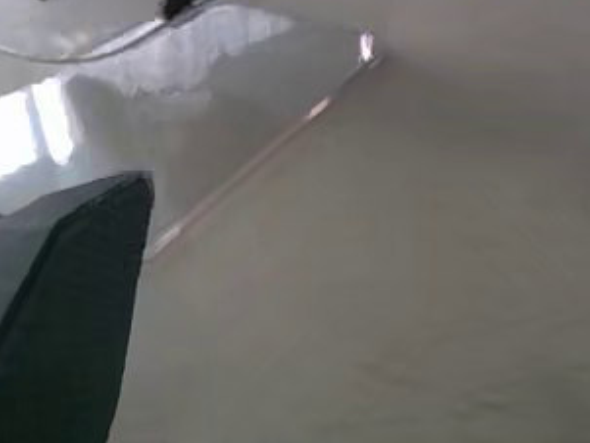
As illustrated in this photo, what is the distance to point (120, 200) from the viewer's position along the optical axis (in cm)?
9.3

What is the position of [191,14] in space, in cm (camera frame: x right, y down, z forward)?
(-2.6, -5.3, 19.7)

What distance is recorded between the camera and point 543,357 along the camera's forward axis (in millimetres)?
160

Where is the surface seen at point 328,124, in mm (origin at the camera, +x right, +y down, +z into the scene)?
(11, -31, 246)

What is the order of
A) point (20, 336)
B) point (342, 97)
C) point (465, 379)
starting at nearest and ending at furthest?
point (20, 336)
point (465, 379)
point (342, 97)

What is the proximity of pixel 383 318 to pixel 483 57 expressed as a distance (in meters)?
0.139

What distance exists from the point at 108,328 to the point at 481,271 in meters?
0.116

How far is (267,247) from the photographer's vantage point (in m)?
0.198

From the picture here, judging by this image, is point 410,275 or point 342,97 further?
point 342,97

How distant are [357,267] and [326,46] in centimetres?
9.2

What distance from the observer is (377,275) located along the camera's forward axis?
18.6 cm

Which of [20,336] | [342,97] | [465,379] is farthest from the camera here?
[342,97]

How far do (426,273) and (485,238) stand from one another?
0.067 ft

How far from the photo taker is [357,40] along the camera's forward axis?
26.6cm

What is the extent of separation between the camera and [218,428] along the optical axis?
15.3cm

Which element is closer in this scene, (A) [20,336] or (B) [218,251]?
(A) [20,336]

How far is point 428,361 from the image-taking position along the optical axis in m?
0.163

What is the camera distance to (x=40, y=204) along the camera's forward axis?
0.282ft

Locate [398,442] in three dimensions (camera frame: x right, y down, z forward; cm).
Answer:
(2.0, 4.1, 14.8)

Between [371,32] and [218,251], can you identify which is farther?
[371,32]

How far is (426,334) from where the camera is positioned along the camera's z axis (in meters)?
0.169

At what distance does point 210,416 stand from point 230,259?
1.92 inches
